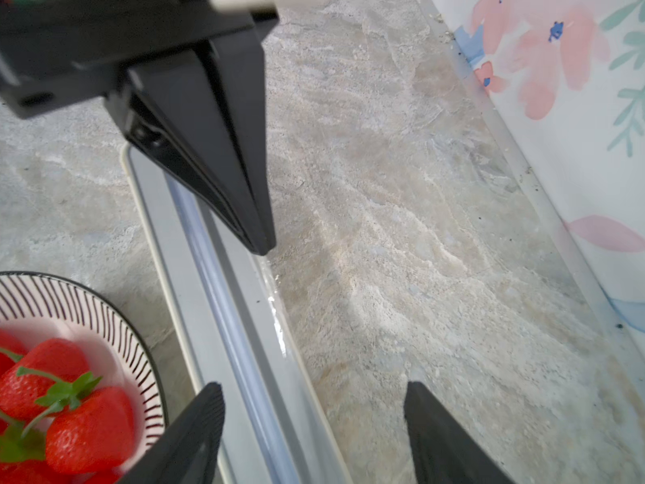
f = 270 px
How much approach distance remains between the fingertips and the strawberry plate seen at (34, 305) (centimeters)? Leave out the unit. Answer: 7.1
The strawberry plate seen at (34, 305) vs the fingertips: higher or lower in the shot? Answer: higher
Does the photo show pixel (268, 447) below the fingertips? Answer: yes
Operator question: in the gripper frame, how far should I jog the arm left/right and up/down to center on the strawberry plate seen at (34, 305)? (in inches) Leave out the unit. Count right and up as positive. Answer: (-7.1, -0.8)
